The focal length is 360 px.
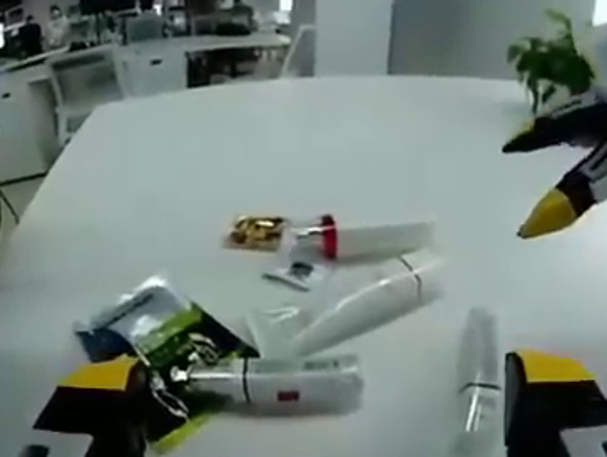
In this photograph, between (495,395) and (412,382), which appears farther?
(412,382)

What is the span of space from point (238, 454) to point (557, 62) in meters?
1.103

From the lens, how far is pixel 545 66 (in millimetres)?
770

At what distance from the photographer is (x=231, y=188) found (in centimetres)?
51.4

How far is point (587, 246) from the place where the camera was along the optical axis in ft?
1.252

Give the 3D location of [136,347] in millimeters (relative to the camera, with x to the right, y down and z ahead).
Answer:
(-147, 106, 276)

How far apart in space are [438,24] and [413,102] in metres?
2.667

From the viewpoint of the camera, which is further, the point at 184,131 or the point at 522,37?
the point at 522,37

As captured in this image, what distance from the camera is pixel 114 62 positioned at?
1571 millimetres

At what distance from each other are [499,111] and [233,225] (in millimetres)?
896

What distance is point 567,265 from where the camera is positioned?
0.355 meters

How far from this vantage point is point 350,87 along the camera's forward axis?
3.451 feet

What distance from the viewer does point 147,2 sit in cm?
389.0

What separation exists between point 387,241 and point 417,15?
11.771ft

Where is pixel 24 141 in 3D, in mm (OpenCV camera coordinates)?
(-1976, -547, 1862)

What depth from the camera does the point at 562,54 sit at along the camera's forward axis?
2.339ft

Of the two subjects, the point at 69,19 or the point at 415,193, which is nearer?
the point at 415,193
